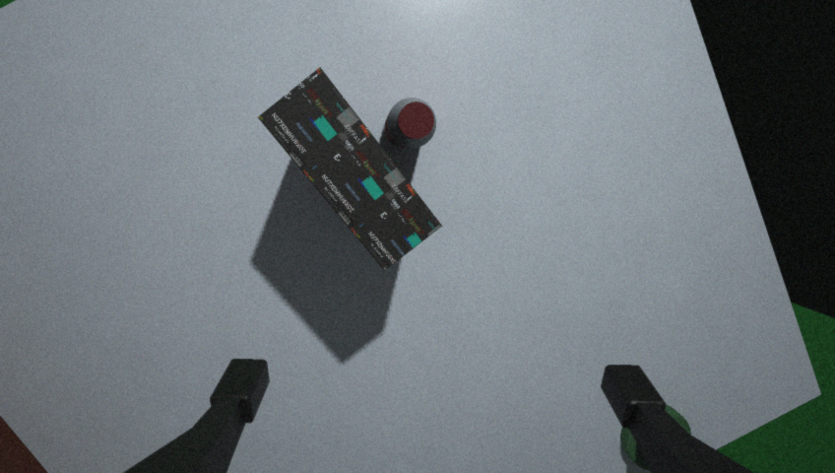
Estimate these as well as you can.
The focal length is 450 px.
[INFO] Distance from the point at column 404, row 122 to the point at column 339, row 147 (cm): 8.2 cm
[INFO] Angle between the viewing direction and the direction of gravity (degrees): 12°
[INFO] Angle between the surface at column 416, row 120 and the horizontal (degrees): 0°
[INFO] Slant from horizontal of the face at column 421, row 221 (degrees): 0°
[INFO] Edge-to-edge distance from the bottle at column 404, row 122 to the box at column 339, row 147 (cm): 1.5 cm
